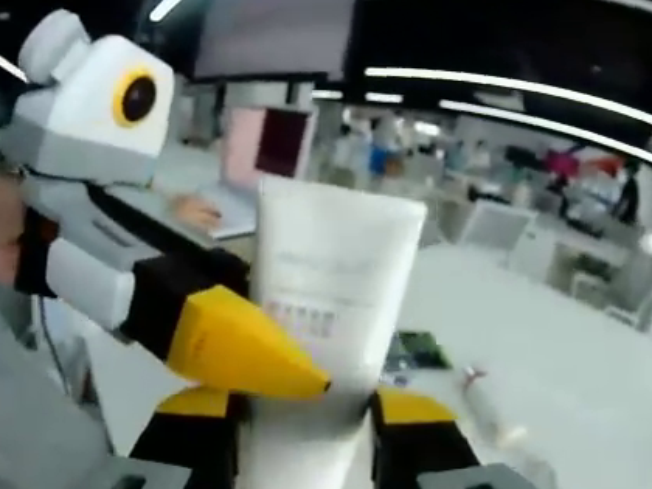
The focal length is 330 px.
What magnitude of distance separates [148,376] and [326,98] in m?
5.457

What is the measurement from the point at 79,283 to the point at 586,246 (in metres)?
2.712

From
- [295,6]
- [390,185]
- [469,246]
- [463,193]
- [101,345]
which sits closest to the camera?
[101,345]

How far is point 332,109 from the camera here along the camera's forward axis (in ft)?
15.969

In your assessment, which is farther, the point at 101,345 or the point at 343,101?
the point at 343,101

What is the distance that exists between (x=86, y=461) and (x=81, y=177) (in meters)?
0.319

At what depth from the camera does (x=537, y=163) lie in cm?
414.3

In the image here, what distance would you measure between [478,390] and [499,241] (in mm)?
1621

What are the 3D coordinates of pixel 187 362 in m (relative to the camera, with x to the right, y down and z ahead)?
(-0.037, 0.033, 0.080)

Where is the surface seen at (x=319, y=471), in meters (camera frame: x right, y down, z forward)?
(-0.001, 0.085, 0.102)

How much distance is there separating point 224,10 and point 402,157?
2.618m

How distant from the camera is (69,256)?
0.259 ft

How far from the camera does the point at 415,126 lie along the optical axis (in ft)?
16.161

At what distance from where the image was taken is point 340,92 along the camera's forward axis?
515.0cm

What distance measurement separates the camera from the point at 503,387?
0.461 meters

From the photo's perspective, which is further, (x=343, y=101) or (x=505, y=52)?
(x=343, y=101)

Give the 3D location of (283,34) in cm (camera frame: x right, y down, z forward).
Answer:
(-8.4, -43.9, 58.5)

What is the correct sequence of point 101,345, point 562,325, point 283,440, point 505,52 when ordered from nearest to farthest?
point 283,440, point 101,345, point 562,325, point 505,52

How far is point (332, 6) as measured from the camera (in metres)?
0.499

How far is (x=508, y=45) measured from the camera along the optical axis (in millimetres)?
2987

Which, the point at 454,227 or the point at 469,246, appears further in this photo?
the point at 454,227

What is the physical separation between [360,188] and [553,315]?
253.7 cm

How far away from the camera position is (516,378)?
0.484m
